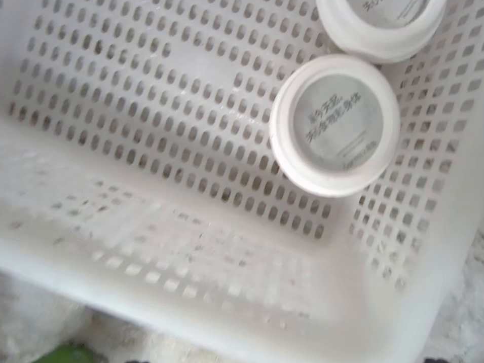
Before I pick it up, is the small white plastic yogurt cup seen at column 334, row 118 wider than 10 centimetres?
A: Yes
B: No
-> B
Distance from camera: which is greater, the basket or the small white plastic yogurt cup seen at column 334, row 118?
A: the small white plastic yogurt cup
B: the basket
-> B
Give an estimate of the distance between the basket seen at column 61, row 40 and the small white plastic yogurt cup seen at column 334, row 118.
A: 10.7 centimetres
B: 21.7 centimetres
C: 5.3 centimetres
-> B
